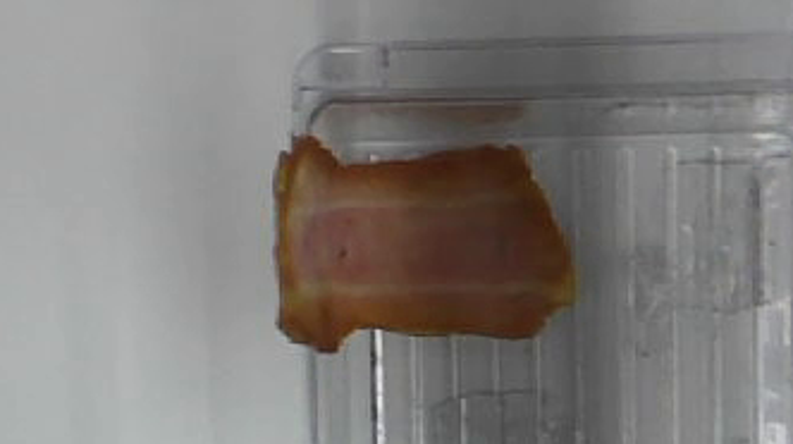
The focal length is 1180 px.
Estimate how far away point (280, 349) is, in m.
0.310
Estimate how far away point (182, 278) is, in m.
0.309
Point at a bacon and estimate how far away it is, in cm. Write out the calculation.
Position in the image: (440, 242)
Opposite edges: (425, 156), (425, 333)
Apparent span = 333 - 156 = 177 px
Physical span ≈ 4.6 cm
Distance from the camera = focal length × physical span / apparent span = 1180 × 4.6 / 177 = 30.7 cm
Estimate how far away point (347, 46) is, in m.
0.276
